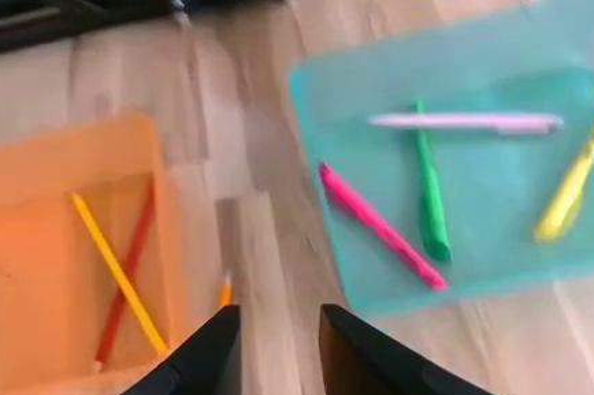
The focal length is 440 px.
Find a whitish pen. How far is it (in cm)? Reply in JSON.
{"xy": [466, 122], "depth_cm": 34.8}
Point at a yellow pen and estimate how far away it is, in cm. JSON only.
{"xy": [578, 172], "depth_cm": 31.6}
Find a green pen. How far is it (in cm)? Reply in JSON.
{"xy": [427, 198], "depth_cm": 32.7}
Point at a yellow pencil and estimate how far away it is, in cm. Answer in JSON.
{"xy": [119, 274], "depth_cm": 34.3}
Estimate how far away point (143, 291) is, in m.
0.342
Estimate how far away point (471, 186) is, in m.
0.338
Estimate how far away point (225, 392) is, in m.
0.072
